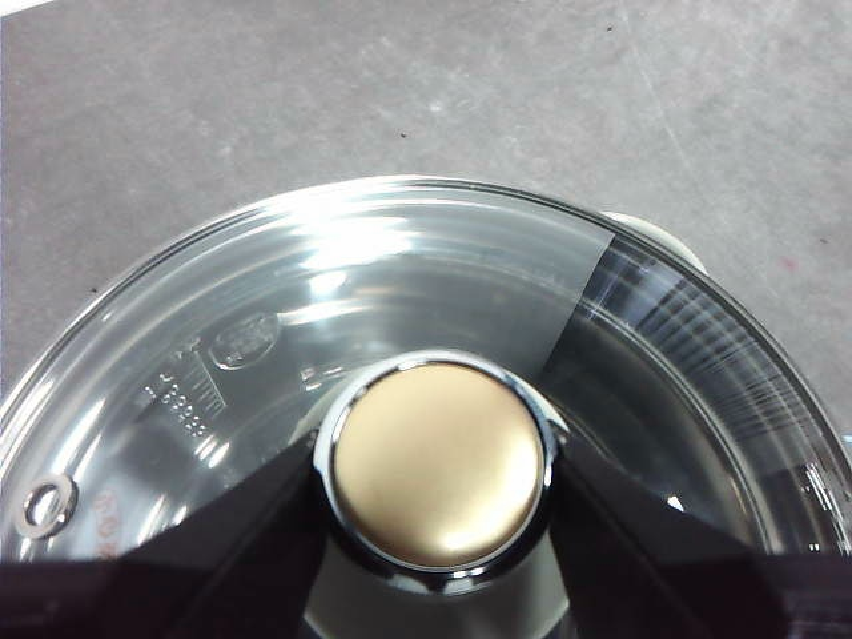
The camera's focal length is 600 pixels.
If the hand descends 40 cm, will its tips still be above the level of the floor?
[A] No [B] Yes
A

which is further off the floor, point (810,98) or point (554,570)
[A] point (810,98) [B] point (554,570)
B

